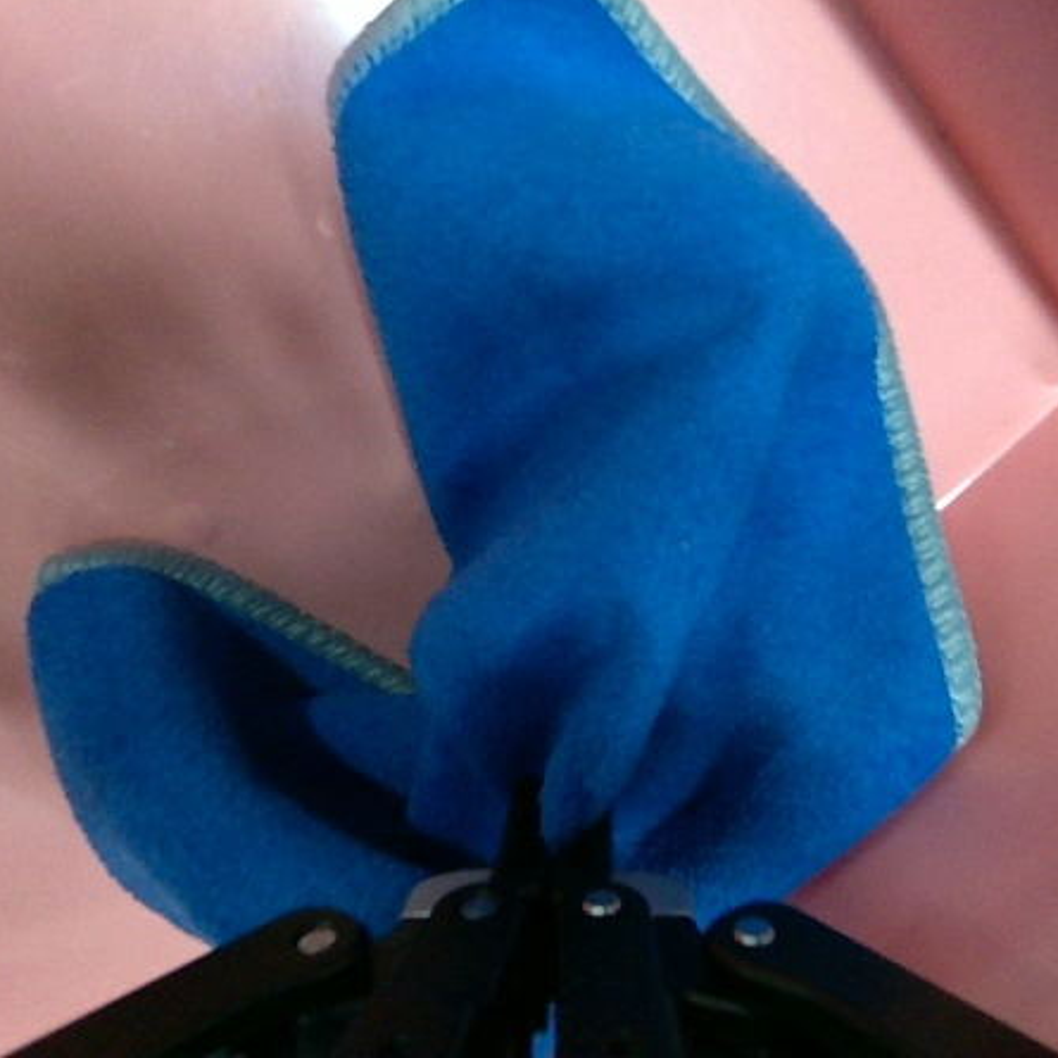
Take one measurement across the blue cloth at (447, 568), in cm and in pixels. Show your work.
True span ≈ 16.4 cm
Edges: (103, 856), (843, 240)
Span in the image = √((843 - 103)² + (856 - 240)²) = 963 px
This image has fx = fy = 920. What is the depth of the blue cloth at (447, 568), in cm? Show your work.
Distance from the camera = focal length × true span / span in the image = 920 × 16.4 / 963 = 15.7 cm
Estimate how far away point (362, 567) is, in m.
0.182
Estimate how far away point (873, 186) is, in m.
0.173
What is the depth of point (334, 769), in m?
0.166
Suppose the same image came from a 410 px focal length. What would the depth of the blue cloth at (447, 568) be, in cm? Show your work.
Distance from the camera = focal length × true span / span in the image = 410 × 16.4 / 963 = 7.0 cm
